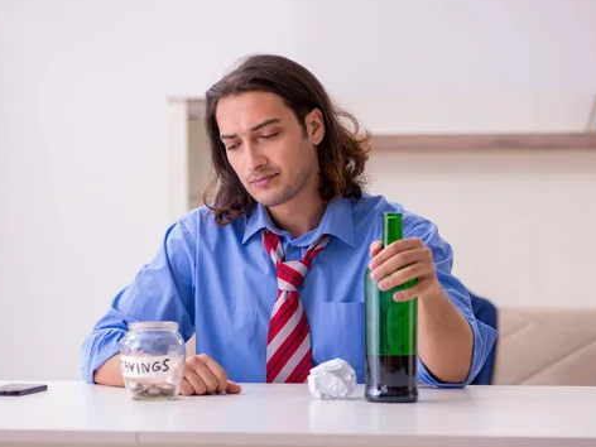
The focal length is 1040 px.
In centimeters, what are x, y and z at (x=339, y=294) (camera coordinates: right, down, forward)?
(8, 14, 198)

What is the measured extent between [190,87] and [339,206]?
315cm

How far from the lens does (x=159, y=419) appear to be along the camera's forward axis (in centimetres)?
132

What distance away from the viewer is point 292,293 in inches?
76.2

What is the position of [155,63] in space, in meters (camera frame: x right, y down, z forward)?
(-0.70, -0.78, 5.13)

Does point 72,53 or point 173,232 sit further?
point 72,53

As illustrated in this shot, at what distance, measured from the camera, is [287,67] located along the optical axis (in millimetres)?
2138

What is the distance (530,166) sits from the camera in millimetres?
4671

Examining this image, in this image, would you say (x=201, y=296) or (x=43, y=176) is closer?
(x=201, y=296)

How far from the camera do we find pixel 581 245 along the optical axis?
472 centimetres

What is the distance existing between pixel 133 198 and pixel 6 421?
382cm

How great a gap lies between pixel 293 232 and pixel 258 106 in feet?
0.86

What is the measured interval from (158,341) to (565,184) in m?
3.51

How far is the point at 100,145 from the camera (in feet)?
16.9

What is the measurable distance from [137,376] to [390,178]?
126 inches

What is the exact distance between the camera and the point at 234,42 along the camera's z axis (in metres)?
5.07

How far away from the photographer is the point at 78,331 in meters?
5.14

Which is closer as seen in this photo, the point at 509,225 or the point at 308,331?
the point at 308,331

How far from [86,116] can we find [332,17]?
1.31 meters

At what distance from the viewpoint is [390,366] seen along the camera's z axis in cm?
146

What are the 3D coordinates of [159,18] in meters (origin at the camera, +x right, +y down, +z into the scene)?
(-0.68, -1.01, 5.13)
